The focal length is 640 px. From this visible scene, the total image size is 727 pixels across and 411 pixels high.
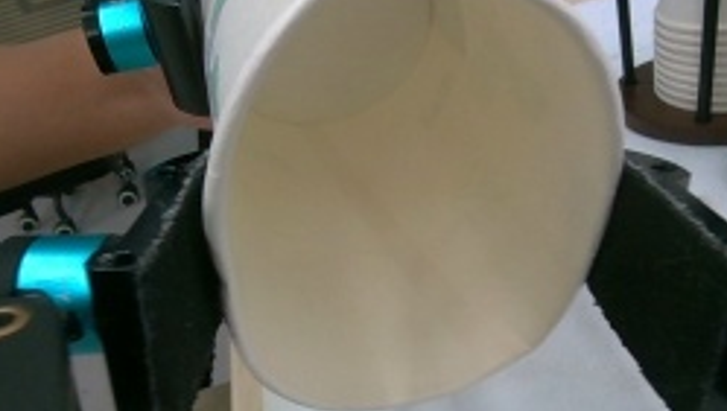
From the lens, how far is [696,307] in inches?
2.94

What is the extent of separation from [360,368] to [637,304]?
0.133 feet

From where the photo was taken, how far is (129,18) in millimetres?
127

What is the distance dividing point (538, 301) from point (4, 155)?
34.0 centimetres

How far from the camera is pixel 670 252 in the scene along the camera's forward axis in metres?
0.079

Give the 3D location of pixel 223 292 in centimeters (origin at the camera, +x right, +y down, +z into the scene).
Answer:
(-1.9, 1.2, 8.5)

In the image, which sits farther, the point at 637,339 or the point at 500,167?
the point at 500,167

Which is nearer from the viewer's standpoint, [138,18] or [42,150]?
[138,18]

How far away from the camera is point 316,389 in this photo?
90 mm

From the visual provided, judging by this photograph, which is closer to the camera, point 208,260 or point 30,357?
point 30,357

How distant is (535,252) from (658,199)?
0.077 feet

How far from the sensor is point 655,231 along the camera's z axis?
82mm

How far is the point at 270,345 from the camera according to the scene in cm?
8.9

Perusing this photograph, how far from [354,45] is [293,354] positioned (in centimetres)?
7.0

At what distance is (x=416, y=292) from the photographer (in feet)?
0.351

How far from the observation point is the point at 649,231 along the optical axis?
0.083m

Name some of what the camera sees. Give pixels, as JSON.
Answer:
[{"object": "cup", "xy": [413, 173]}]

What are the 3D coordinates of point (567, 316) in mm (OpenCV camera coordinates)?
(80, 44, 247)
